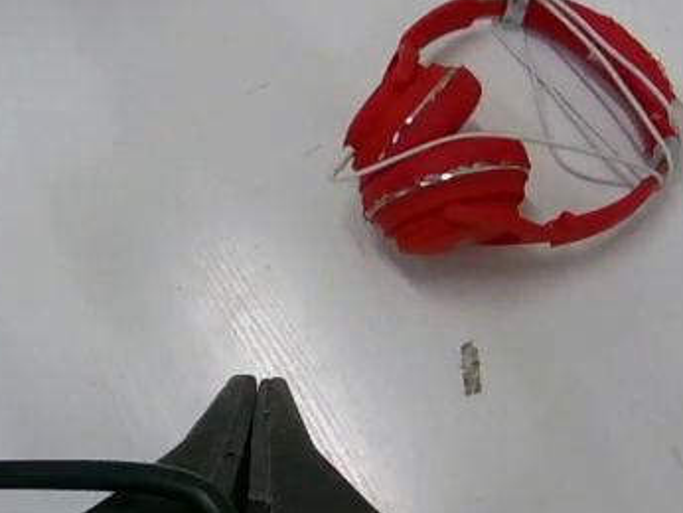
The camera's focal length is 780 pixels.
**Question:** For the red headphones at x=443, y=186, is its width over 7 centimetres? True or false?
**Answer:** true

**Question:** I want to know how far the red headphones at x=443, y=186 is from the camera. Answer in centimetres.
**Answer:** 40.1 centimetres

